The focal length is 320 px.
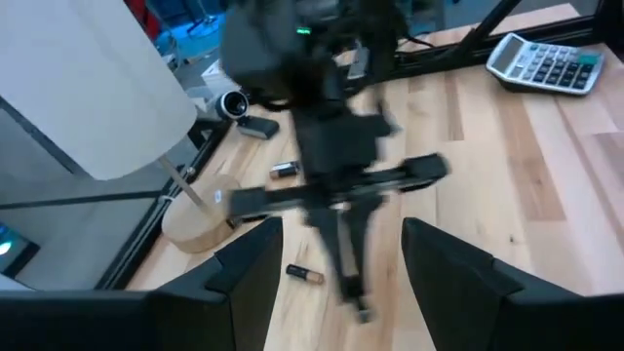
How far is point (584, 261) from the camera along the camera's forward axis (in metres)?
0.30

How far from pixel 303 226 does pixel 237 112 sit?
0.34 metres

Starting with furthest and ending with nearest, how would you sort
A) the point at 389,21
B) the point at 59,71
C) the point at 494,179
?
the point at 494,179 > the point at 59,71 > the point at 389,21

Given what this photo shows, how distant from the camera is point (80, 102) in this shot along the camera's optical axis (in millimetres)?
308

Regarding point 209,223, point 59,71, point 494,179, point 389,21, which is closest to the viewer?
point 389,21

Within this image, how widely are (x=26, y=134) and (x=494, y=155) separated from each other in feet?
11.65

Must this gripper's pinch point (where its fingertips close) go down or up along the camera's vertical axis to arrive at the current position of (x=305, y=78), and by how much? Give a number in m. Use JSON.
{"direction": "up", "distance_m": 0.093}

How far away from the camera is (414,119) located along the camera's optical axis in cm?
54.1

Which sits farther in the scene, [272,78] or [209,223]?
[209,223]

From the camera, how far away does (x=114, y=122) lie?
1.087 ft

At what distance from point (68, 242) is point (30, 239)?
459mm

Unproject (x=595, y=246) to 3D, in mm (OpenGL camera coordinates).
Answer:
(276, -67, -308)

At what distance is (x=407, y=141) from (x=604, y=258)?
0.918 feet

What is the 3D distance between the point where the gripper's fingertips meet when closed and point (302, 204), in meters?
0.14

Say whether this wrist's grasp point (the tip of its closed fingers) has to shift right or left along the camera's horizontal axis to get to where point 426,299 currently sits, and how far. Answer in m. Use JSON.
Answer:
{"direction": "right", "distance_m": 0.021}

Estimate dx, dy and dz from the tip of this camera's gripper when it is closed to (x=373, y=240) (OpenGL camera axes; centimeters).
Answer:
(6.4, -5.9, -28.7)

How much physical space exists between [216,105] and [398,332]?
1.803 ft

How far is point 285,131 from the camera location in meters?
0.65

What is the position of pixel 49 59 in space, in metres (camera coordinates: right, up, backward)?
(-0.237, 0.106, -0.278)

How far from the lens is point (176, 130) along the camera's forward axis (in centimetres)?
38.1

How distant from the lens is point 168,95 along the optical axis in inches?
14.52

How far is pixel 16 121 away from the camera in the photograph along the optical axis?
260.8 centimetres

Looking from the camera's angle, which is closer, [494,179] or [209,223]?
[494,179]

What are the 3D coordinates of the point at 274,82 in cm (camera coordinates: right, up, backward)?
(-2.9, 6.8, -22.2)

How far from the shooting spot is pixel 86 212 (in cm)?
237.4

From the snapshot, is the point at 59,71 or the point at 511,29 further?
the point at 511,29

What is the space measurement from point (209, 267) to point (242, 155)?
58.3 cm
